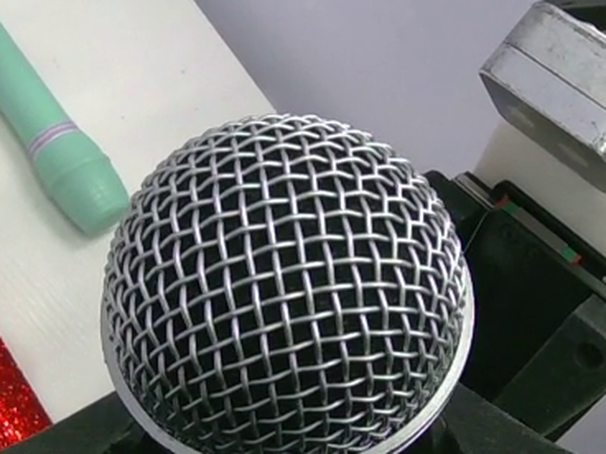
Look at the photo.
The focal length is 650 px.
Q1. Give me the depth of the surface at (404,257). (Unit: cm)
A1. 8.4 centimetres

Q2. Could you estimate how far the surface at (157,267) is from the camera? (Unit: cm)
A2. 8.4 centimetres

Q3. Camera distance of the surface at (313,48)? (Unit: cm)
A3. 64.7 centimetres

Q4. Compute the norm of the vector from the surface at (73,43) to the surface at (153,157). (Unit: cm)
A4. 10.9 centimetres

Q5. In terms of depth, which comes first from the camera: the surface at (603,435) or the surface at (153,157)?
A5. the surface at (153,157)

Q6. Does the surface at (73,43) lie farther from the camera than the surface at (168,413)? Answer yes or no.
A6. yes

